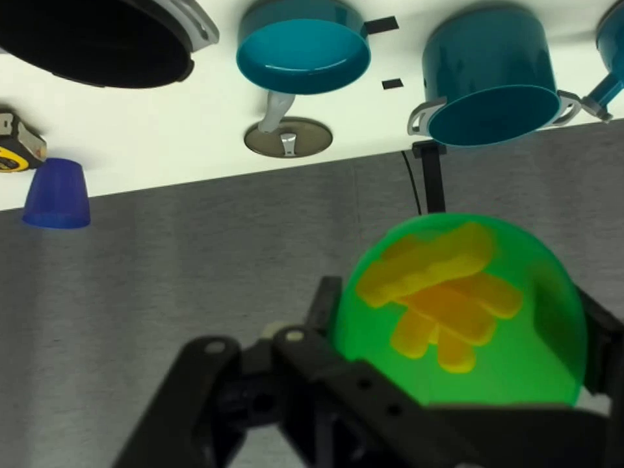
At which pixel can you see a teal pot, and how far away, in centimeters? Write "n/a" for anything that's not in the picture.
column 485, row 58, 36.5 centimetres
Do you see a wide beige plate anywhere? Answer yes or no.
No
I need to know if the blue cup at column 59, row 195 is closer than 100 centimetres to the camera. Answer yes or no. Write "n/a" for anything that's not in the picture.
Yes
